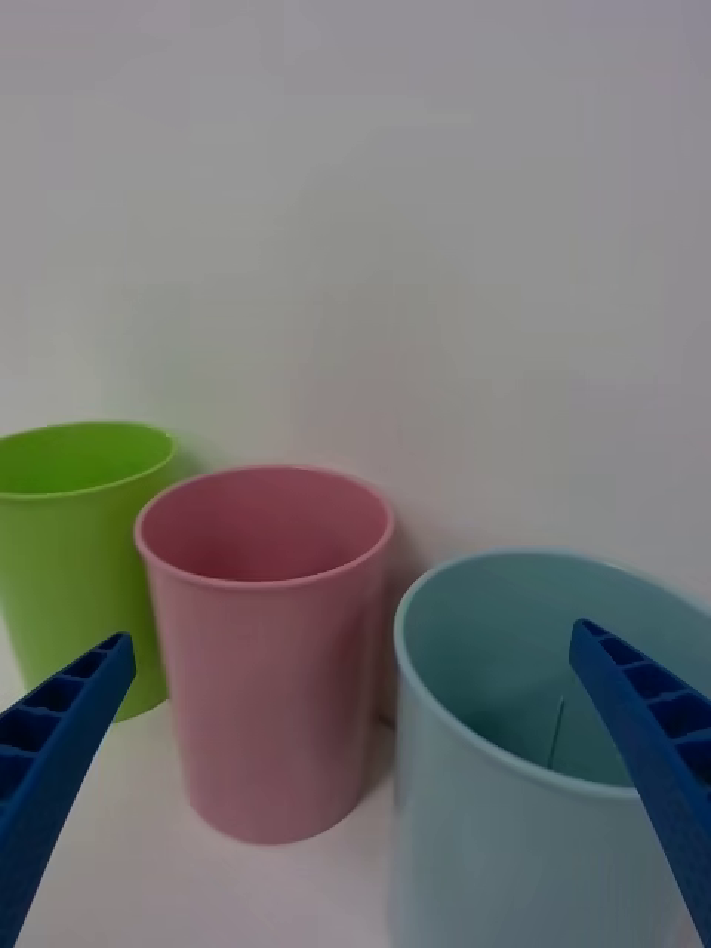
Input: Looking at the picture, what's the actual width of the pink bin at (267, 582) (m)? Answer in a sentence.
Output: The estimated width of the pink bin at (267, 582) is 0.141 m.
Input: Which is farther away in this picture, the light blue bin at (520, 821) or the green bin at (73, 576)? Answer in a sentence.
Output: Comparing the green bin at (73, 576) and the light blue bin at (520, 821), the more distant object is the green bin.
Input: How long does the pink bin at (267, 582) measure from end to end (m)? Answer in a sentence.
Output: The estimate for the length of the pink bin at (267, 582) is 0.266 m.
